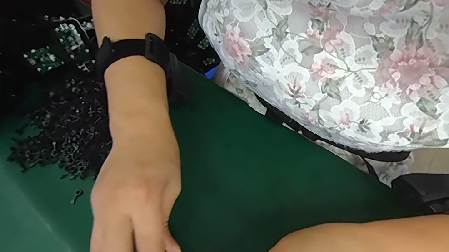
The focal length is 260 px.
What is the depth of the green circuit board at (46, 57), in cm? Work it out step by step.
Opposite edges: (22, 54), (64, 63)
Real span ≈ 5.7 cm
Apparent span = √((64 - 22)² + (63 - 54)²) = 43 px
Depth = focal length · real span / apparent span = 260 · 5.7 / 43 = 34.5 cm
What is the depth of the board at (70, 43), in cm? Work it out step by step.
Opposite edges: (60, 23), (84, 59)
Real span ≈ 5.8 cm
Apparent span = √((84 - 60)² + (59 - 23)²) = 43 px
Depth = focal length · real span / apparent span = 260 · 5.8 / 43 = 35.1 cm
